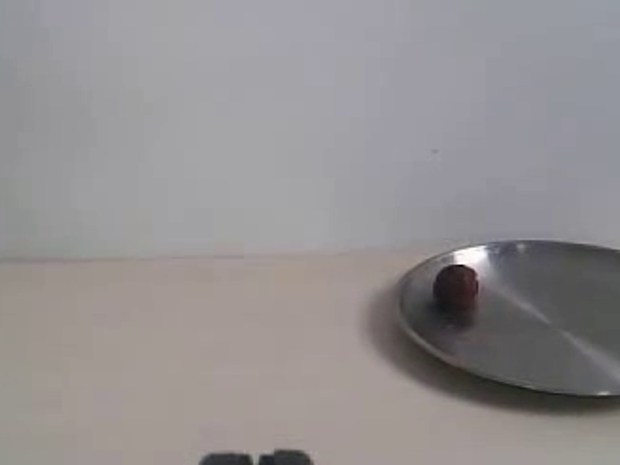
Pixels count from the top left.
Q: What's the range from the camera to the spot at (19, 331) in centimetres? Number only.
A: 60.0
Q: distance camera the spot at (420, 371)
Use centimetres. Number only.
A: 56.1
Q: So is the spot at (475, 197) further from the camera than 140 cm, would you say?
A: nope
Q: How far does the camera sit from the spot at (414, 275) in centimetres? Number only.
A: 66.2
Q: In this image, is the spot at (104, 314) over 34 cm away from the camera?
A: yep
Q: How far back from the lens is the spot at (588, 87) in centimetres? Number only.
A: 67.7
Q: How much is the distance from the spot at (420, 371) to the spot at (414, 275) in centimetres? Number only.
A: 11.4
